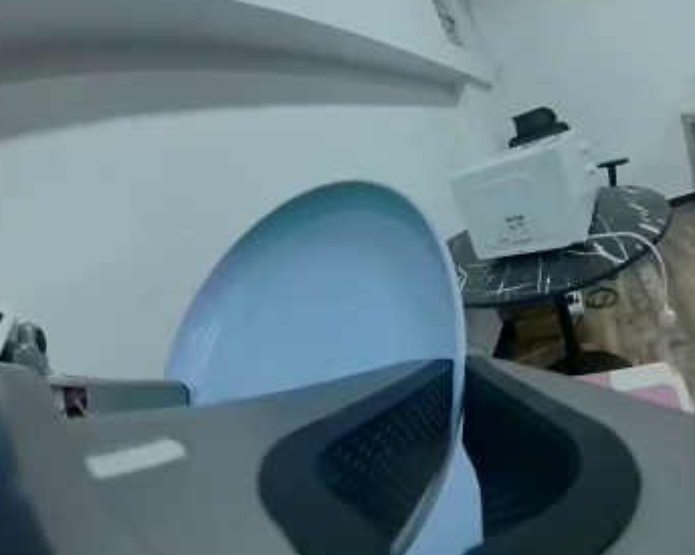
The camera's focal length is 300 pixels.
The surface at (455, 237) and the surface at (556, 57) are 1.8 meters apart.
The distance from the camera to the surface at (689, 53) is 0.8 meters.
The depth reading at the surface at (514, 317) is 1.4 meters.
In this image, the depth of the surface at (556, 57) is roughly 1.4 meters.
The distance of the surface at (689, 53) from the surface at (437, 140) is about 2.1 meters.
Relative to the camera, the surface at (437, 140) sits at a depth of 1.3 meters.
